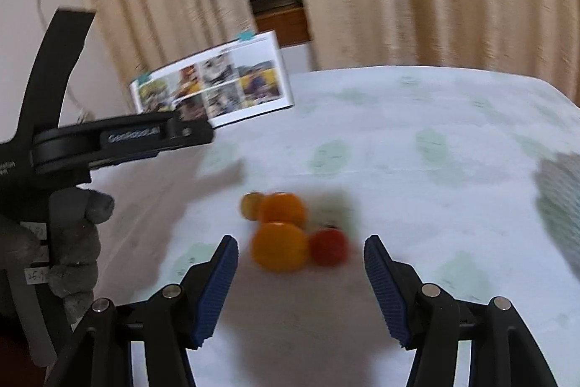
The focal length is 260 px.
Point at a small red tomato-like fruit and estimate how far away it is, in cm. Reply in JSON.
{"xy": [328, 246], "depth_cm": 17.7}
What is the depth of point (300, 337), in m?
0.146
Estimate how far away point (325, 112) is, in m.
0.395
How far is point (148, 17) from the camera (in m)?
0.635
